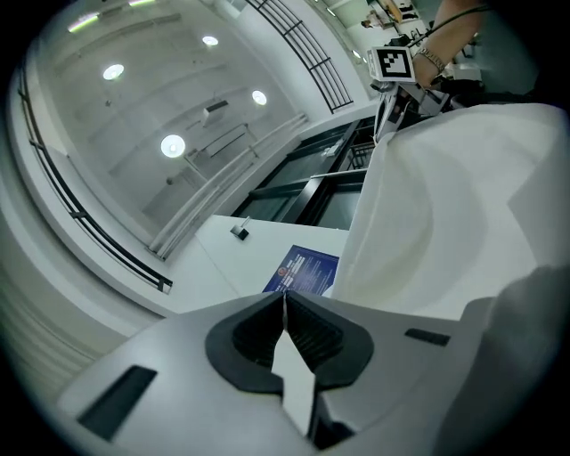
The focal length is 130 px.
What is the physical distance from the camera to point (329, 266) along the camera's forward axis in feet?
1.625

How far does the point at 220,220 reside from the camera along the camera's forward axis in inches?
71.81

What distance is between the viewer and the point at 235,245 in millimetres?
1052

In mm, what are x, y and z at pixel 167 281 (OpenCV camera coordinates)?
(-1510, 740, 1368)

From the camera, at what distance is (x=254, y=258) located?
801 millimetres

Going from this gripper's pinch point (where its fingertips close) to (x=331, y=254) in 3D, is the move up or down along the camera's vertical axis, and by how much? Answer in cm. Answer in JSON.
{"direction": "down", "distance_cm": 6.6}

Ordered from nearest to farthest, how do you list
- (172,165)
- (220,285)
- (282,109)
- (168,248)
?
(220,285) < (168,248) < (172,165) < (282,109)

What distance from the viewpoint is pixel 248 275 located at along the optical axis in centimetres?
72.3

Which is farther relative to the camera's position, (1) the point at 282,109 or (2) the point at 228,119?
(1) the point at 282,109

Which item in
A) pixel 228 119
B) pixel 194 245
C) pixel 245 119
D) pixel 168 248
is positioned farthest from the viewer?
pixel 245 119

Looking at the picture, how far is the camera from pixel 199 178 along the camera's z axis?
2.852m

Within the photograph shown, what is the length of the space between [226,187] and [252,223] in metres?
2.198

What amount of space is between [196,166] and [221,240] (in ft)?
8.386

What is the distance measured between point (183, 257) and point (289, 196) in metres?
2.007

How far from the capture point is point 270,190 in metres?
2.413

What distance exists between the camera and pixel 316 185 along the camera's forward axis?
1.478 m

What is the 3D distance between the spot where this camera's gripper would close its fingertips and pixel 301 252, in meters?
0.528

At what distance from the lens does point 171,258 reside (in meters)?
2.159

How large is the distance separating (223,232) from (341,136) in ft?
9.534

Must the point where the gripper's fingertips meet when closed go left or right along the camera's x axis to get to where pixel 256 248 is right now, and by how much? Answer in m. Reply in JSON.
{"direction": "left", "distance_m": 0.187}

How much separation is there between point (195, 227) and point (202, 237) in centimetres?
84.6

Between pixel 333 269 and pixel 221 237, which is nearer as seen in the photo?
pixel 333 269

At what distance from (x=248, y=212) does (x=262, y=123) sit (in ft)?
10.667

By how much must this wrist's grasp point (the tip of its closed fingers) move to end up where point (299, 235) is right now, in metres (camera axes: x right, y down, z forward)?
(0.079, 0.001, 0.609)

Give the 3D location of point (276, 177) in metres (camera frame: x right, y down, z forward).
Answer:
(-0.173, -1.188, 3.237)

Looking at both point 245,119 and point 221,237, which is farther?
point 245,119

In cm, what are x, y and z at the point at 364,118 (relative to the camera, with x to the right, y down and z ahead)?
(196.2, -258.2, 246.3)
